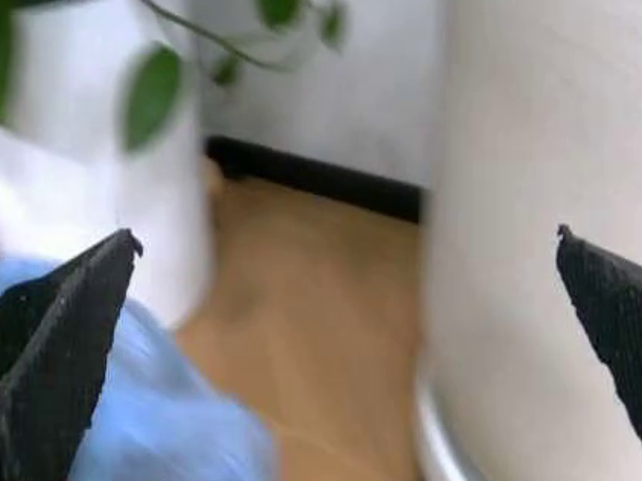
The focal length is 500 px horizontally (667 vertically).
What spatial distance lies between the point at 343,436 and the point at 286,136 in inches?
21.08

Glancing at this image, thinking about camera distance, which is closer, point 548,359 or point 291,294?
point 548,359

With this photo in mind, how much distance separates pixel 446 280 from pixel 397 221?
0.554 meters

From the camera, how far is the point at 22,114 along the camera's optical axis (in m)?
0.552

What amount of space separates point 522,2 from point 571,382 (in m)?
0.188

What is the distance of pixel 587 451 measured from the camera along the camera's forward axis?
348 millimetres

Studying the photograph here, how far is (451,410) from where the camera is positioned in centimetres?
48.3

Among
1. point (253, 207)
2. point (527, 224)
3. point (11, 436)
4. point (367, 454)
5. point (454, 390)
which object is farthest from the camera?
point (253, 207)

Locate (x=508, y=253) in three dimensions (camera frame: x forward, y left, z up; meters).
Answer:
(0.347, -0.129, -0.007)

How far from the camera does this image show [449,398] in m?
0.480

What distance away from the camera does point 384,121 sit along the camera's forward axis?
924mm

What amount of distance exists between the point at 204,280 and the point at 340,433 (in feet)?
1.050

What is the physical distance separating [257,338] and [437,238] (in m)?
0.417

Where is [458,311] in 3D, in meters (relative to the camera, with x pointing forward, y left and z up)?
(0.423, -0.116, -0.045)

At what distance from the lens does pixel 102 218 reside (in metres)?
0.648

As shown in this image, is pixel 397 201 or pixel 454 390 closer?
pixel 454 390

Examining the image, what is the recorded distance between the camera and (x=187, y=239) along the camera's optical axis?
2.531ft

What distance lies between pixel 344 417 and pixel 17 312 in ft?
2.072

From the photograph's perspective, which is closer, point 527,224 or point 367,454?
point 527,224

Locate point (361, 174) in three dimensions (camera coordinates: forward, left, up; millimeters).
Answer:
(987, -79, 98)

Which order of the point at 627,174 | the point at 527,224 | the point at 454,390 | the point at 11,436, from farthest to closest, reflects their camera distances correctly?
1. the point at 454,390
2. the point at 527,224
3. the point at 627,174
4. the point at 11,436

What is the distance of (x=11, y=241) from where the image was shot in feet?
2.188

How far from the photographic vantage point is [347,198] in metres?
1.023
